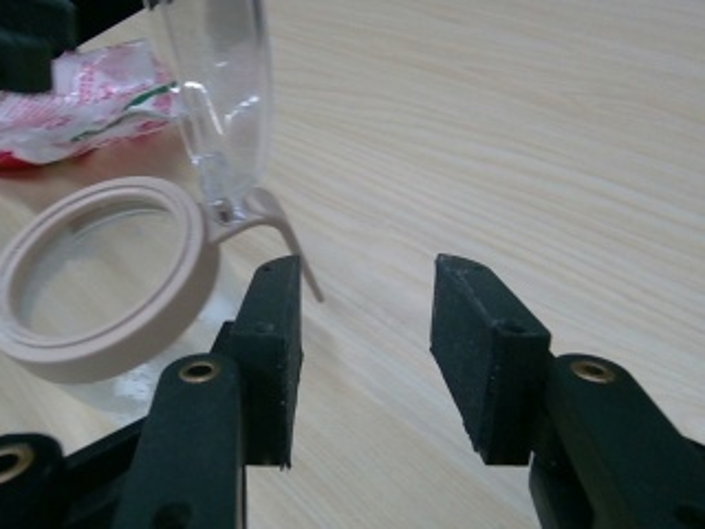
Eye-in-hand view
**What's the distance to the surface at 479,76 from the camera position, in cm?**
34.7

**Along the viewing direction, how far away is the surface at 58,360, in cm?**
13.4

**depth from camera for the surface at 560,283
In cm, please.**
23.4

**what is distance of the surface at 280,455 to the camera
In cm, please.**
7.5

